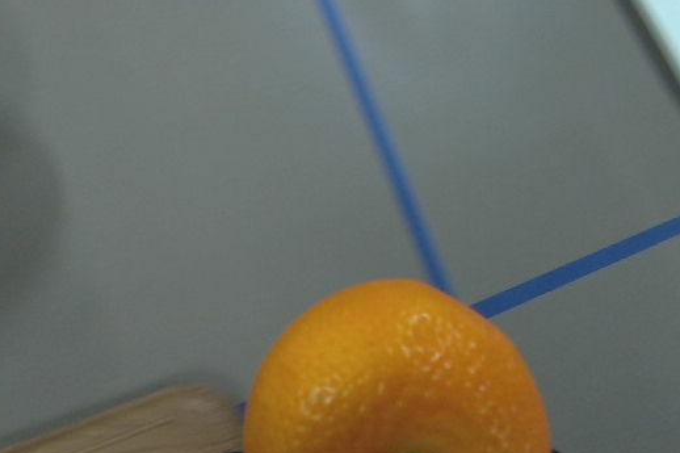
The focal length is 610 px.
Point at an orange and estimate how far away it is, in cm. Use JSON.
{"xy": [390, 370], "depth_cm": 13.4}
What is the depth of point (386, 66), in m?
0.39
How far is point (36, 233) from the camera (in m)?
0.32
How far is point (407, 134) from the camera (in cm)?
37.2
